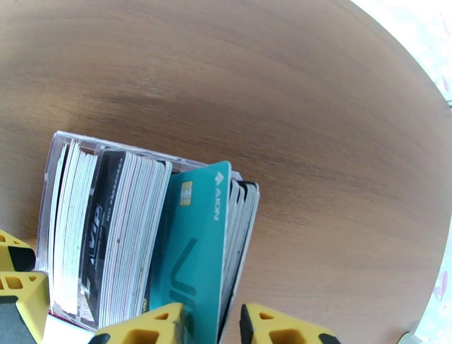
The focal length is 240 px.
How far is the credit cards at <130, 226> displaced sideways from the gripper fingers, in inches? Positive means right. -1.6
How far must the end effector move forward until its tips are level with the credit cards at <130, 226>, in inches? 0.6
